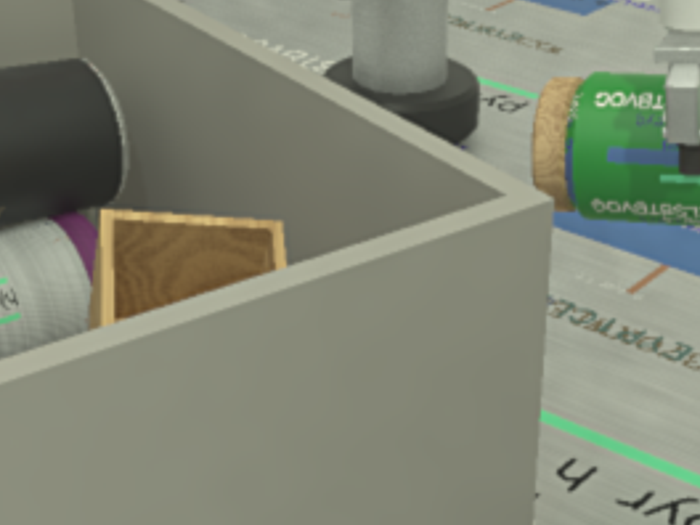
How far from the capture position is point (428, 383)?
54.9 cm

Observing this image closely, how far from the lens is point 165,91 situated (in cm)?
76.2

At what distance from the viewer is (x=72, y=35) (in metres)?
0.83

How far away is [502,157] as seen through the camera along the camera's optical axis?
1.00m

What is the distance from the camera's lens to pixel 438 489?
57.6 cm

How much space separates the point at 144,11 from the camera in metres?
0.76

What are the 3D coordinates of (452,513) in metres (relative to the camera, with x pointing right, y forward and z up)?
(0.040, 0.586, -0.099)

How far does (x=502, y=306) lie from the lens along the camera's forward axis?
1.827ft

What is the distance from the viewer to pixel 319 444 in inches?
20.79

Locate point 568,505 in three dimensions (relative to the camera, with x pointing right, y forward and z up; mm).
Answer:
(98, 663, -109)

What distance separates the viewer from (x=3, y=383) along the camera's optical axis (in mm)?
443
